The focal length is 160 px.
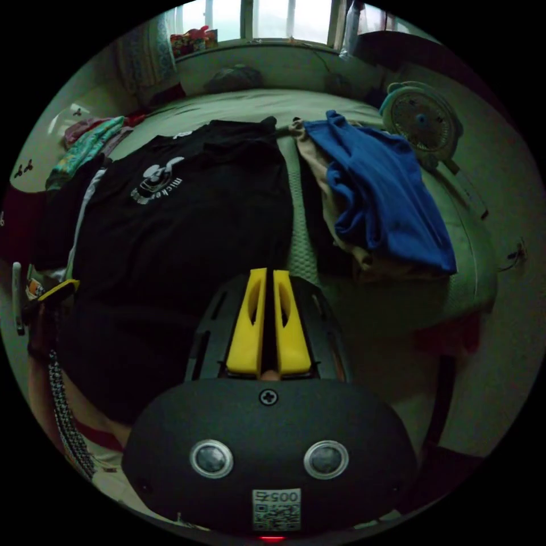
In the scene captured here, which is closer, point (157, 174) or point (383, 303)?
point (383, 303)

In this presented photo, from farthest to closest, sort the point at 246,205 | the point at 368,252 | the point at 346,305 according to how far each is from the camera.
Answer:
the point at 246,205 > the point at 346,305 > the point at 368,252

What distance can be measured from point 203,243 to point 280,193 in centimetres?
13.6

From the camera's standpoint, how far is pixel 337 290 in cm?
18.5

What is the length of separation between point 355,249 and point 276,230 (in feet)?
0.343

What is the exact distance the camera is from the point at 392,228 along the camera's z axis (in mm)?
133

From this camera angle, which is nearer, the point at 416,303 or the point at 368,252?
the point at 368,252

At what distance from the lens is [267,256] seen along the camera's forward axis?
194mm

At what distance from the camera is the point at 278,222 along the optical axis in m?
0.208

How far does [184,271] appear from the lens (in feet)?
0.609

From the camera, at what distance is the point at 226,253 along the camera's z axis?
19.3 cm

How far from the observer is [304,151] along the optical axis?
20.9cm

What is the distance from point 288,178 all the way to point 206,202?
138mm

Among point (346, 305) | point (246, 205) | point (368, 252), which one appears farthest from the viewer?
point (246, 205)

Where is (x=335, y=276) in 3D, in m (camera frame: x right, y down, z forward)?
(0.073, 0.000, 0.185)

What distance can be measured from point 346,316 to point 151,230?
0.317m

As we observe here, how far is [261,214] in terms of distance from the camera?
0.697ft

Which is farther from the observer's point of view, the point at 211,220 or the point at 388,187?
the point at 211,220

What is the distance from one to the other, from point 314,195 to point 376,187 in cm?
10.5

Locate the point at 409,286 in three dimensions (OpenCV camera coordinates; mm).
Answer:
(194, 14, 181)

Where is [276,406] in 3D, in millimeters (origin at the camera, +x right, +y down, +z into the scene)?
(0, 43, 42)

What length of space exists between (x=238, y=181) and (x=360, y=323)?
0.286 m

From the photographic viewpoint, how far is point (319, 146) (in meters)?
0.189
